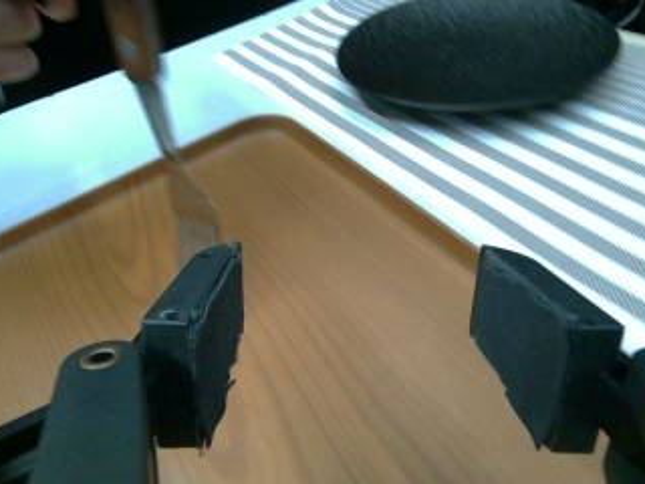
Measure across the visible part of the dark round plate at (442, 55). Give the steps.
Real size ~ 20.0 cm
Opposite edges: (337, 55), (613, 55)
Size in the image = 613 - 337 = 276 px
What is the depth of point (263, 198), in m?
0.279
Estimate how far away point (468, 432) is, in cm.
16.6
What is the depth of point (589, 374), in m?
0.069
